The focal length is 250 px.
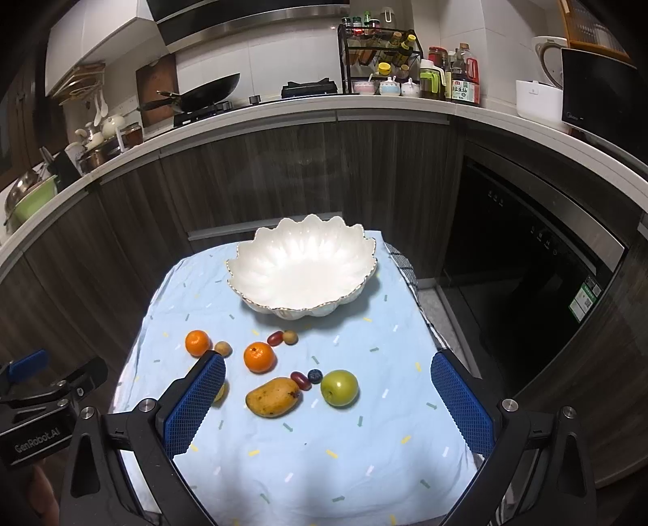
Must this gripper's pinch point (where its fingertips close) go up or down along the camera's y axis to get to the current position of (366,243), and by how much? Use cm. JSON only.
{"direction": "up", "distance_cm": 10.4}

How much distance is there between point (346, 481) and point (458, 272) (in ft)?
2.60

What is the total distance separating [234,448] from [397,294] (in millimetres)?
362

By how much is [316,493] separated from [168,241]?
960 millimetres

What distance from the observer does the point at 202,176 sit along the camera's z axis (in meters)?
0.69

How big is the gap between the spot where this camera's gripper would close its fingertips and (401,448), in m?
0.22

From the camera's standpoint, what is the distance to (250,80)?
0.88 m

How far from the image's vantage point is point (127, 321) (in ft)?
2.76

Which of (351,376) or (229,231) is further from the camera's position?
(229,231)

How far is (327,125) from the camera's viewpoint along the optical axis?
618 millimetres

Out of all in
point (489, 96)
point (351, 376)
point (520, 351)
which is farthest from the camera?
point (489, 96)

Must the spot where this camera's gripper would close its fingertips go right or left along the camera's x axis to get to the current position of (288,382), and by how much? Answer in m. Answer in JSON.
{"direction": "left", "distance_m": 0.051}

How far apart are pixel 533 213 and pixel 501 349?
0.40 m

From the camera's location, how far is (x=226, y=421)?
284mm

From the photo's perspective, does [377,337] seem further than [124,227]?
No

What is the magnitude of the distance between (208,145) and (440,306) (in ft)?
3.52

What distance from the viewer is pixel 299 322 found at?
1.372 ft

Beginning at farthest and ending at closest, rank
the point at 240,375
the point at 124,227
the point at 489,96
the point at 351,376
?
the point at 124,227 > the point at 489,96 > the point at 240,375 > the point at 351,376

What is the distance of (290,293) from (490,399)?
423mm

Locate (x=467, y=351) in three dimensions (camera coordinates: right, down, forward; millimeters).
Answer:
(512, 264, 787)

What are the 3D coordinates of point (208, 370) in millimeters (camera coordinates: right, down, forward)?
(-48, 37, 88)

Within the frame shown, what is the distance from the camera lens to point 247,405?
0.29 meters

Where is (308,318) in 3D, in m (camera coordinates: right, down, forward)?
(-0.032, 0.068, 0.423)

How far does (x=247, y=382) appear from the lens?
33.4cm

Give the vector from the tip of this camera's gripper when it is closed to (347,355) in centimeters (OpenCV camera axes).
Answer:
(2.8, 7.8, 23.1)

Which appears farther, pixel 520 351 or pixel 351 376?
pixel 520 351

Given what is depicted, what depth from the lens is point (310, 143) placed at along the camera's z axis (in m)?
0.65
